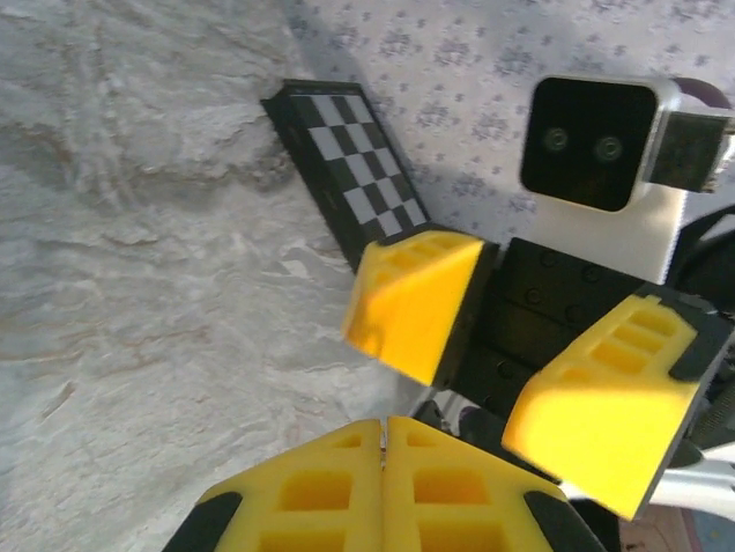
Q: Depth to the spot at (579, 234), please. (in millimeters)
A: 168 millimeters
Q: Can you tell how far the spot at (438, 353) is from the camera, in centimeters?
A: 16.5 centimeters
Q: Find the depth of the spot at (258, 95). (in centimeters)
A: 51.5 centimeters
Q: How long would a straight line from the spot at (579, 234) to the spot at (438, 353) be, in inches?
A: 2.7 inches
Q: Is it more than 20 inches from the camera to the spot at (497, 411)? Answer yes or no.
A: No
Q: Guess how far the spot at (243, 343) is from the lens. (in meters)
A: 0.375 meters
